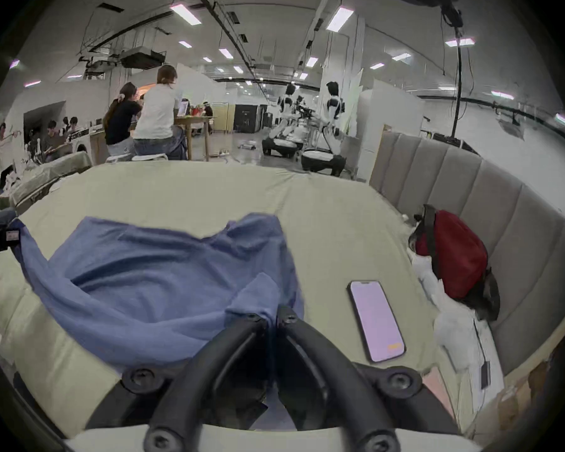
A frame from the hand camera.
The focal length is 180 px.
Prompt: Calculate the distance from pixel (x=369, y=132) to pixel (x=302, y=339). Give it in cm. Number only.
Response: 310.3

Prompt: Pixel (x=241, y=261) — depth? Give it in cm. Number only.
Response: 32.5

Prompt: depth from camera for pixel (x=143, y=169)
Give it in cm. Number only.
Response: 74.1

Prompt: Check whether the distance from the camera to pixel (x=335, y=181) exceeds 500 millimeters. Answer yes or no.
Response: Yes

